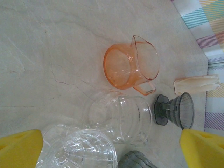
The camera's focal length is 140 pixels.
The true width of the filters at (198, 84) is 5.9 cm.
The camera is separated from the grey dripper at (175, 111) by 34.9 cm.
